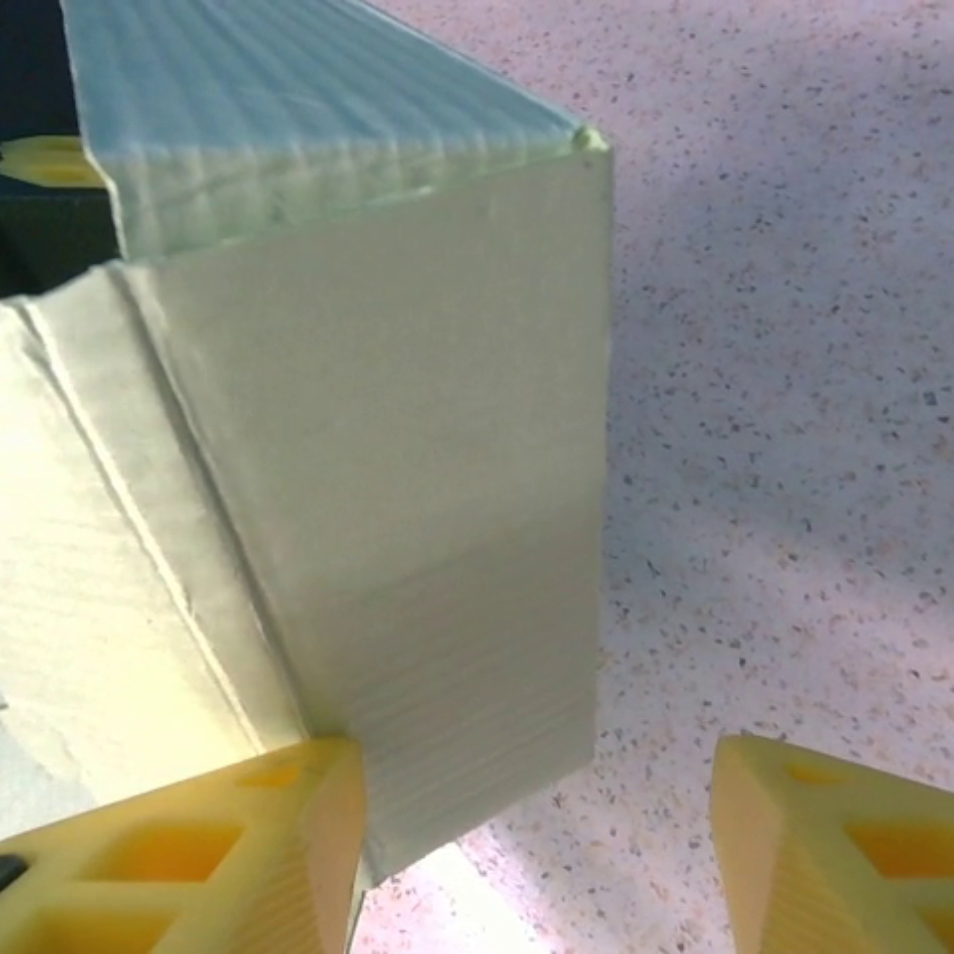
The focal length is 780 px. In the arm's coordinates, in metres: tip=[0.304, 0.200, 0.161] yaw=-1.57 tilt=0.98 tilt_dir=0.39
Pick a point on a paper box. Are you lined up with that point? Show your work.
Paper box: at (253, 487)
Spot straight below the gripper: (803, 804)
Error right in the image ≈ -0.005 m
Error up in the image ≈ 0.022 m
Image right, in the arm's axes = (cos(yaw), sin(yaw)) = (cos(-1.57), sin(-1.57)) = (0.001, -1.000)
Image up, in the arm's axes = (-sin(yaw), cos(yaw)) = (1.000, 0.001)
Move = error right * image right + error up * image up = -0.005 * (0.001, -1.000) + 0.022 * (1.000, 0.001) = (0.022, 0.005) m
New position = tip + move = (0.304, 0.200) + (0.022, 0.005) = (0.326, 0.205) m
Length of the move = sqrt(0.022^2 + 0.005^2) = 0.023 m
Lined up (within 0.02 m)? 0.023 >= 0.02, so no
